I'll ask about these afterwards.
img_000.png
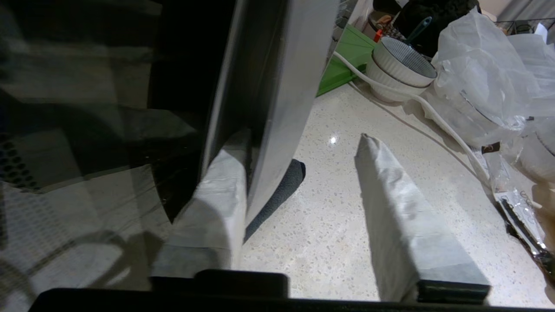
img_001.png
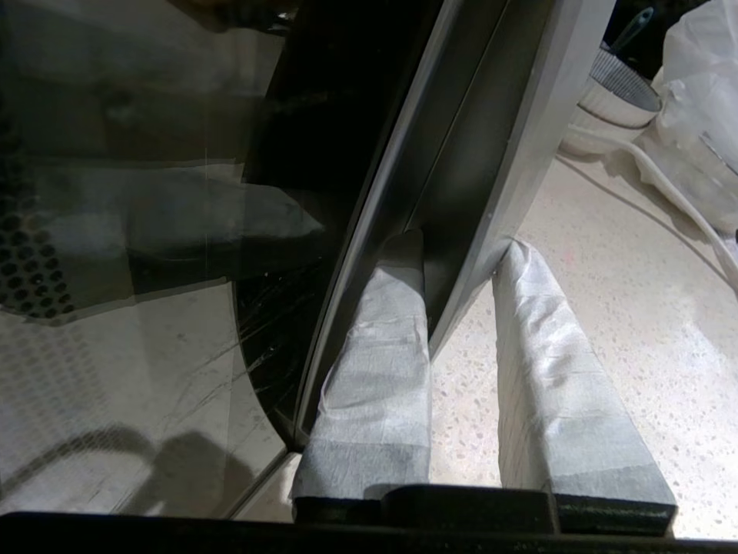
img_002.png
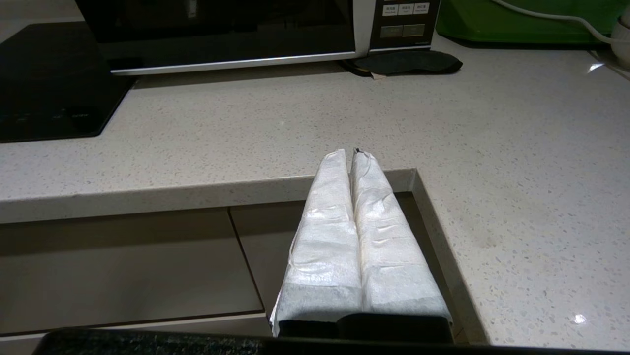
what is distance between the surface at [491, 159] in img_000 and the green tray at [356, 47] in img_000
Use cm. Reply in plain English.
Just about 30.0 cm.
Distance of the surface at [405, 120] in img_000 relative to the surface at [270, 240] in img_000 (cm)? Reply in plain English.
About 34.1 cm, straight-line.
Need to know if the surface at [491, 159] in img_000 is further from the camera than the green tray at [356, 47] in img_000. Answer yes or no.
No
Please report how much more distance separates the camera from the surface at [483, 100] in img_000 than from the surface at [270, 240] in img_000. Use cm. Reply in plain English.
13.6 cm more distance.
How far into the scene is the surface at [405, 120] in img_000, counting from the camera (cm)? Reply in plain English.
I'd estimate 47.9 cm.
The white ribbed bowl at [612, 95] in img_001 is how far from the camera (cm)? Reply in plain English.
It's roughly 41.9 cm from the lens.
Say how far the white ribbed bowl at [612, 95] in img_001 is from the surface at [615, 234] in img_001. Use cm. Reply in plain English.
Around 12.4 cm.
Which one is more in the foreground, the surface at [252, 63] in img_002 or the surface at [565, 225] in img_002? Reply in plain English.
Going with the surface at [565, 225] in img_002.
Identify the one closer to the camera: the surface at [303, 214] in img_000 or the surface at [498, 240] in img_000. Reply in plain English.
That's the surface at [303, 214] in img_000.
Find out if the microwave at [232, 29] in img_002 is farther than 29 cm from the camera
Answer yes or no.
Yes
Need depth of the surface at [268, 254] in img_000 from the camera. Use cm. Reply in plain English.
Looks like 26.1 cm.
